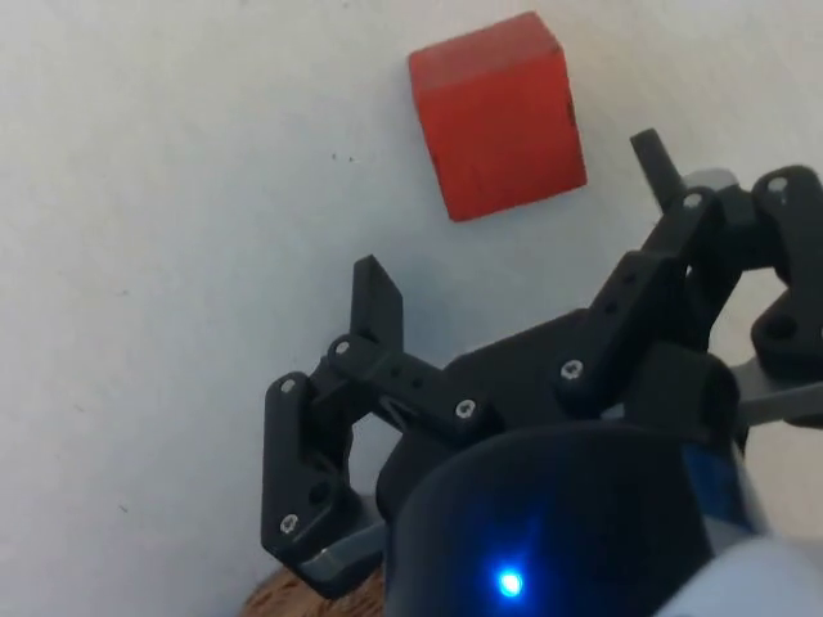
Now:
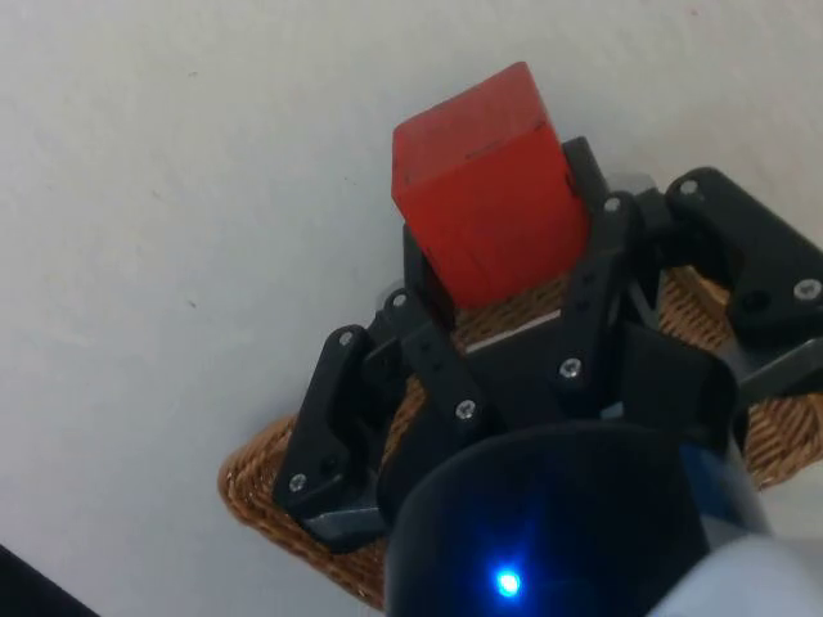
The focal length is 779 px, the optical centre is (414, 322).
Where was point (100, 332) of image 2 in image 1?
[17, 543]
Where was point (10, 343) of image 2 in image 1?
out of view
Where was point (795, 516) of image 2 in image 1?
out of view
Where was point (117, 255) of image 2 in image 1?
[35, 469]
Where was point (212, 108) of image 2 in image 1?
[145, 326]
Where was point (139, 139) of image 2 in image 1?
[59, 359]
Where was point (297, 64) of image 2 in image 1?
[242, 282]
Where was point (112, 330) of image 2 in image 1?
[30, 541]
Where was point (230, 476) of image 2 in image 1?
out of view
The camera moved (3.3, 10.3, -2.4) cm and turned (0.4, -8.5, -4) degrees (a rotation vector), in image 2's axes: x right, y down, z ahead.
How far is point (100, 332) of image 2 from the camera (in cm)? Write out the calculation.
Same point in image 1: (17, 543)
Lens distortion: small
With the camera's turn undone = (17, 543) rotated by (-0.4, 8.5, 4) degrees = (139, 512)
Parallax in y = 512 - 332 = 180 px
Pixels from centre = 512 - 322 = 190 px
Depth = (focal length * move down - pixels from centre * move ahead) / parallax = (779 * 10.3 - 190 * (-2.4)) / 180 = (8023.7 - (-456)) / 180 = 8479.7 / 180 = 47.1 cm
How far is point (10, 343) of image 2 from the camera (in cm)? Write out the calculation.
Same point in image 1: out of view, so can't triangulate
Depth by eye: about 49.1 cm
